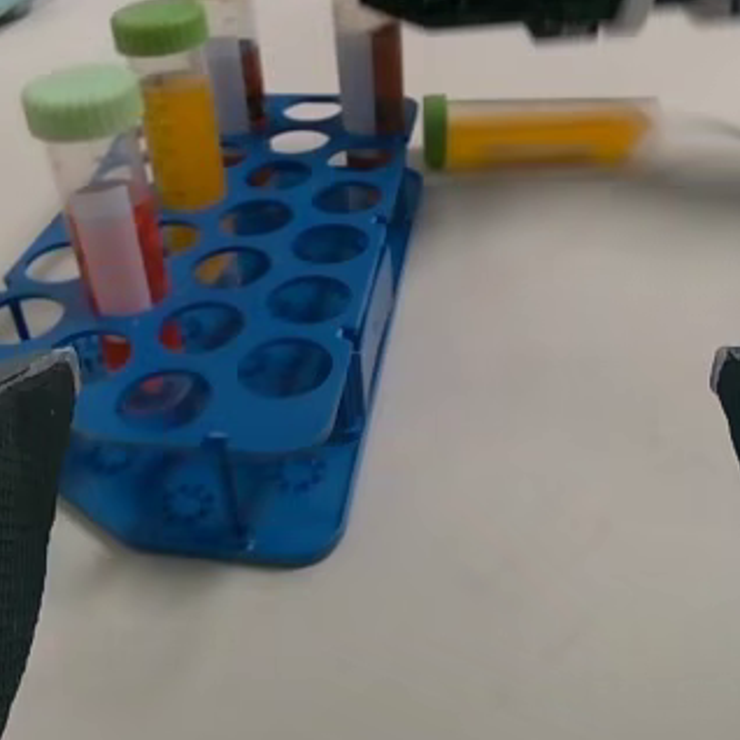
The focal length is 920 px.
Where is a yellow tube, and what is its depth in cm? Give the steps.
Location: (468, 133)
Edge pixels: (536, 163), (537, 100)
Apparent size = √((537 - 536)² + (163 - 100)²) = 63 px
True size ≈ 3.3 cm
Depth = focal length × true size / apparent size = 920 × 3.3 / 63 = 48.2 cm
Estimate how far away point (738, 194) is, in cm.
41.6
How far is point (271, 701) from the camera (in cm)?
22.7
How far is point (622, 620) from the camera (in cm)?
23.7
